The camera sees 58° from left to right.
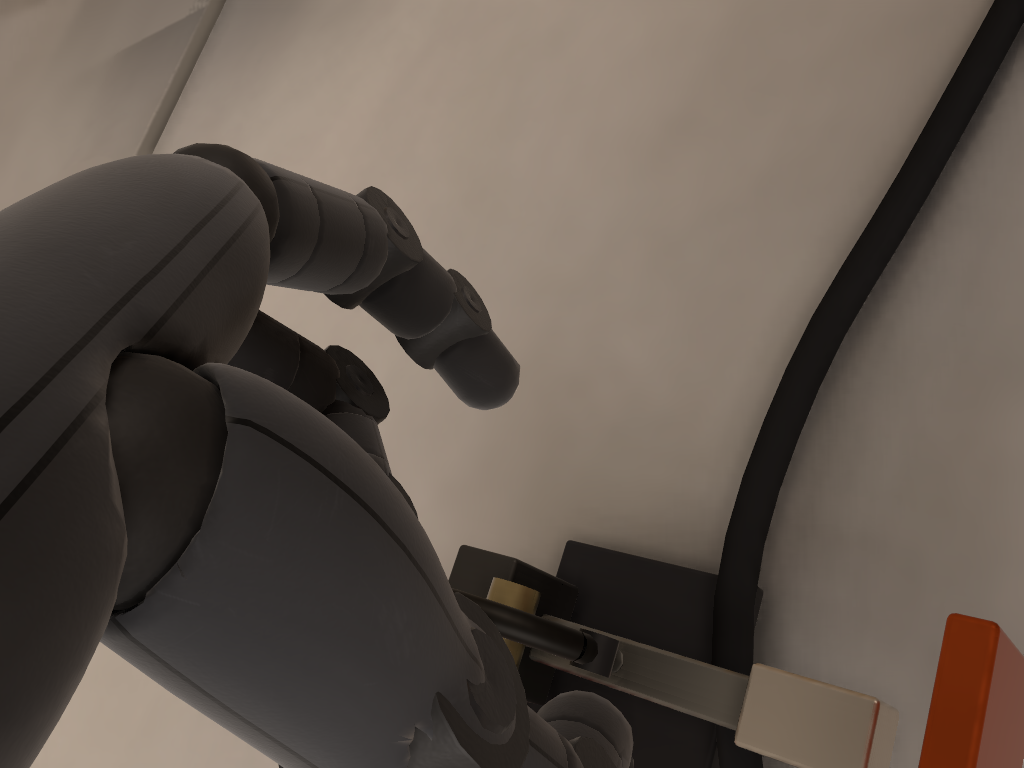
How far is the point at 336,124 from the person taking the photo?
0.694 meters

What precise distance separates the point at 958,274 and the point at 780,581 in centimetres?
14.5

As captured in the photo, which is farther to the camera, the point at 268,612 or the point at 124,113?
the point at 124,113

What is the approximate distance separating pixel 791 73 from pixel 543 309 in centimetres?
17.4

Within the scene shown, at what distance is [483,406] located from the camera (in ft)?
0.650

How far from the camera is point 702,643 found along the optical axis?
1.175ft

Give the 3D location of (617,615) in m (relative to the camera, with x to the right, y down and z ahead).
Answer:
(0.044, 0.096, 0.383)

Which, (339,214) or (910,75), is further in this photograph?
(910,75)

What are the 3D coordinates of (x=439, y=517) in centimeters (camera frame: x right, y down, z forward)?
(-3.8, 7.0, 48.2)

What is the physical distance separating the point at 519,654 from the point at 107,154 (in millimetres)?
703

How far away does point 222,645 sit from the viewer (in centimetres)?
8.6

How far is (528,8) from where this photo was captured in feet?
2.025

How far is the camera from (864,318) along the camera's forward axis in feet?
1.293

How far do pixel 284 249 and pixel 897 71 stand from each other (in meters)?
0.386

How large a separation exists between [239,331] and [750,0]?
1.551 ft

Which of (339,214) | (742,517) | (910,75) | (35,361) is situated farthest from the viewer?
(910,75)

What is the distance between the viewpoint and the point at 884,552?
1.153ft

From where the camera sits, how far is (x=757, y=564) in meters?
0.348

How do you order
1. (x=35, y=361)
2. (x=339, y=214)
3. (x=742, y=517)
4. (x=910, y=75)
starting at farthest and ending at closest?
(x=910, y=75), (x=742, y=517), (x=339, y=214), (x=35, y=361)

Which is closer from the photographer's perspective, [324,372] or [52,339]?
[52,339]

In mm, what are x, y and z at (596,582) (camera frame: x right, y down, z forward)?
(36, 85, 395)

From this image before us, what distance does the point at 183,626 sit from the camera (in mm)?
84

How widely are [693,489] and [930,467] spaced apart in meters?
0.097
